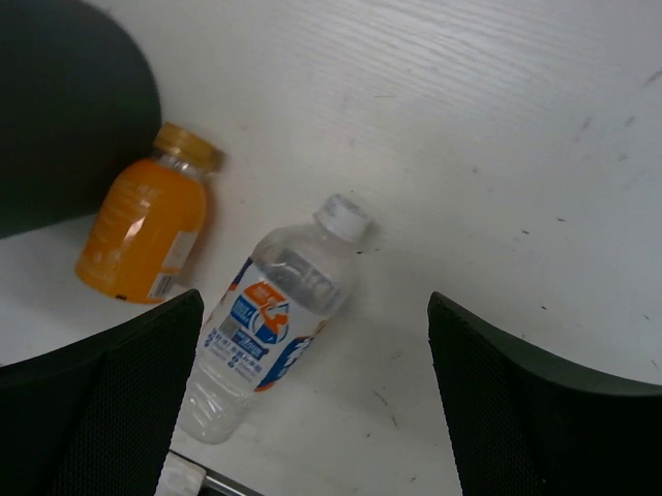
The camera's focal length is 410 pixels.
Input: How far sideways must you move the gripper to be aligned with the labelled bottle located at (263, 331)?
Options: left by 36 millimetres | right by 36 millimetres
Output: left by 36 millimetres
Input: How far sideways must you move the gripper to be aligned with the orange bottle located at (146, 233)?
Options: right by 110 millimetres | left by 110 millimetres
Output: left by 110 millimetres
Input: Determine the axial distance between the fingertips and the labelled bottle located at (263, 331).
Options: 23 millimetres | 38 millimetres
Output: 38 millimetres
Input: How much does the wrist need to advance for the fingertips to be even with the orange bottle located at (146, 233)?
Options: 88 millimetres | 51 millimetres | 17 millimetres | 29 millimetres
Output: 88 millimetres
